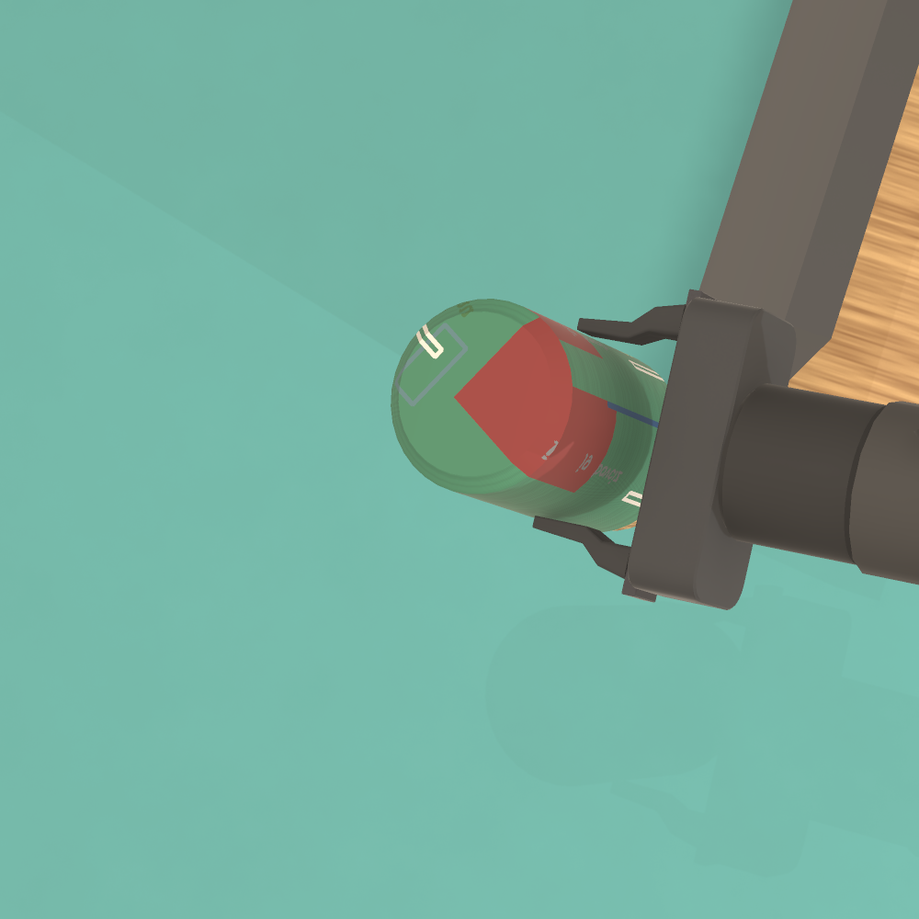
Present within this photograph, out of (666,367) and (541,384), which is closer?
(541,384)

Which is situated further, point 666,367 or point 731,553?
point 666,367

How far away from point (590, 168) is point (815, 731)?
15.51 inches

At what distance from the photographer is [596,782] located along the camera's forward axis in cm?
235.1

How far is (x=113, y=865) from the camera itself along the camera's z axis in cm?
234.1

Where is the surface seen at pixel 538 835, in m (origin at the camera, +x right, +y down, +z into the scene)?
(0.051, 0.242, 2.348)

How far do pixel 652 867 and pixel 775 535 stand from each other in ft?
3.31

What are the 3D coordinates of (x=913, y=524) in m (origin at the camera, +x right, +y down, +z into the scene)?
(0.165, 0.024, 1.329)

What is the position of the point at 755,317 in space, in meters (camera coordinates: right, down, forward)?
(0.111, -0.053, 1.372)

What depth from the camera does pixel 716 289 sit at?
2142 millimetres

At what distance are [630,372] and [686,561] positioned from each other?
93 mm

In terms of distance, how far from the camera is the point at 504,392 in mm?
1356

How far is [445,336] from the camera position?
136.9 cm

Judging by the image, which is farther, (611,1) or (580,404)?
(611,1)

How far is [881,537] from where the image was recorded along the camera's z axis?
4.385ft

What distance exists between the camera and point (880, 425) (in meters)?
1.34

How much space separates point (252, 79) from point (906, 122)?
0.73 metres

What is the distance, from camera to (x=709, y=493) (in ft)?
4.48

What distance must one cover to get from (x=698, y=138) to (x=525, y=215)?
0.12m

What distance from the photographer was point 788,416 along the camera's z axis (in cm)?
135.9

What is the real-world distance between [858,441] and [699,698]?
1026 mm
